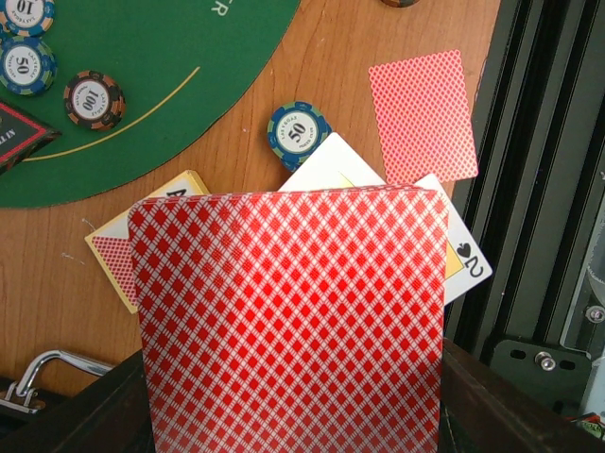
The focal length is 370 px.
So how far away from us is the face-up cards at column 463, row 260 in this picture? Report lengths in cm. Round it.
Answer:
27
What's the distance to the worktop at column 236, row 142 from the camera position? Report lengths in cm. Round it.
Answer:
27
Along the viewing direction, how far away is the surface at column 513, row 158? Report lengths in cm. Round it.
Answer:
26
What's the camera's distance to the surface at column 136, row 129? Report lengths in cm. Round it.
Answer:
27
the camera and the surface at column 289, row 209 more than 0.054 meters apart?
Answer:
yes
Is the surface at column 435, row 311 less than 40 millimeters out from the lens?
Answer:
no
